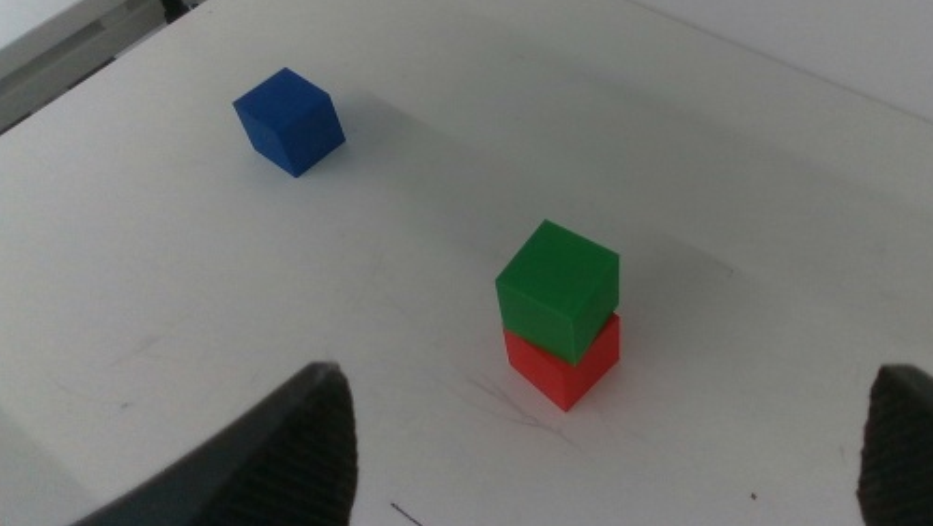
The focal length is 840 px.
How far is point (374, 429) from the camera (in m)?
0.51
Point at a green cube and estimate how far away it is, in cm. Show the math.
Pixel: (559, 277)
Endpoints: (529, 341), (585, 239)
Span in the image = √((585 - 529)² + (341 - 239)²) = 116 px
True span ≈ 6.7 cm
Depth = focal length × true span / span in the image = 840 × 6.7 / 116 = 48.5 cm
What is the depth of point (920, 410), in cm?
10.1
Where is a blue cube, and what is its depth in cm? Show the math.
Pixel: (287, 109)
Endpoints: (264, 83), (318, 159)
Span in the image = √((318 - 264)² + (159 - 83)²) = 93 px
True span ≈ 6.7 cm
Depth = focal length × true span / span in the image = 840 × 6.7 / 93 = 60.5 cm
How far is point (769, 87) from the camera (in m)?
0.69
